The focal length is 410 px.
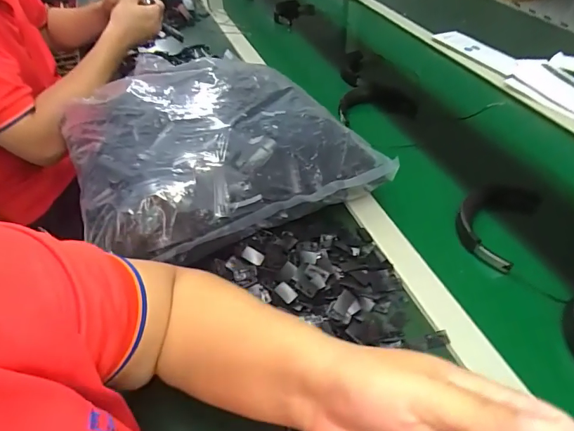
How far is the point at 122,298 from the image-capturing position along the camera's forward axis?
0.288m

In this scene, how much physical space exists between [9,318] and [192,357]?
0.145 metres

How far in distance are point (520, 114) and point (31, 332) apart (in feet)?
2.694

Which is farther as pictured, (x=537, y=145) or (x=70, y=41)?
(x=70, y=41)

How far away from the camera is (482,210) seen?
558mm

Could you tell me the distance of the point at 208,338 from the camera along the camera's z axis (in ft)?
0.997

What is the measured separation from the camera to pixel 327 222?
1.794ft

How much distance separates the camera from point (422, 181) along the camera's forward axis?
66.2 cm

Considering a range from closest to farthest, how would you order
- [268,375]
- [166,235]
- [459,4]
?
[268,375] < [166,235] < [459,4]

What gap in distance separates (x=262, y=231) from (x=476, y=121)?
0.469 m

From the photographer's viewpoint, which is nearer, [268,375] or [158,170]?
[268,375]

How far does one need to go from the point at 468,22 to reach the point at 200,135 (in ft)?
3.629

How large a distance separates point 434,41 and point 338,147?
640mm

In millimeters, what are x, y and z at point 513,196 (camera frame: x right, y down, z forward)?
(320, -27, 564)

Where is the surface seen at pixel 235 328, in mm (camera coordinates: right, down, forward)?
(-36, 79, 292)

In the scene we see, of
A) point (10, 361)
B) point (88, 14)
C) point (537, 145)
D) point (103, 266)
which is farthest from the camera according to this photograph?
point (88, 14)

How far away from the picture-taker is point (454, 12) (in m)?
1.221

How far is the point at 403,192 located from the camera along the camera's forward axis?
2.233 feet

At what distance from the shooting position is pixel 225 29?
1.058 m

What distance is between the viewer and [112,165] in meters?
0.456

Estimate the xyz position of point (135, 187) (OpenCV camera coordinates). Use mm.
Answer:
(-156, -29, 431)

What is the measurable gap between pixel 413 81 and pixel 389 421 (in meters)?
0.688
